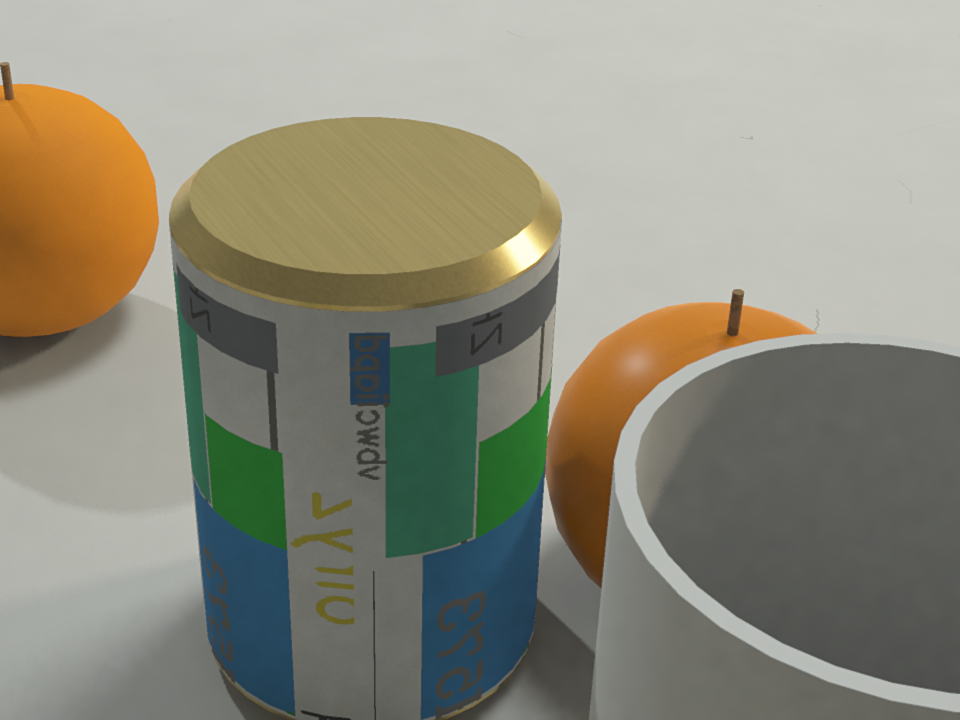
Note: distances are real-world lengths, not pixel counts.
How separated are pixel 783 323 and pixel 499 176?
0.078 m

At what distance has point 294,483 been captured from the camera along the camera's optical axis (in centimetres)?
27.8

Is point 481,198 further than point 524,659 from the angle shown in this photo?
No

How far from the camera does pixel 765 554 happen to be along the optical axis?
26.9cm

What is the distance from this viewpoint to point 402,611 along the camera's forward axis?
0.294 m

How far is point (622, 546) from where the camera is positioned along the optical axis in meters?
0.208

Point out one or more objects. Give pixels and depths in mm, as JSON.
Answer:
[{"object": "can", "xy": [367, 411], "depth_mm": 267}]

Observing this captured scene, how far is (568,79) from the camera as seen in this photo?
24.40 inches

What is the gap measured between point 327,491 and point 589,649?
9.1 cm

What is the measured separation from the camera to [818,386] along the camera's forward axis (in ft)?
0.823

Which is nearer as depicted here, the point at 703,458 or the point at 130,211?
the point at 703,458

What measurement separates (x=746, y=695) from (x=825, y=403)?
0.076 m

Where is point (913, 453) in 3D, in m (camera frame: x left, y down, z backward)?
(-0.074, 0.016, -0.256)

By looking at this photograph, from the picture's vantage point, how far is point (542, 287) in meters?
0.277

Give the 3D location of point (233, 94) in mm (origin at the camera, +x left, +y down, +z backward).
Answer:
(97, -105, -596)

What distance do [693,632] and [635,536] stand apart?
0.053 feet

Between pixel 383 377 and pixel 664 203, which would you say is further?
pixel 664 203

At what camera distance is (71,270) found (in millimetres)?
409
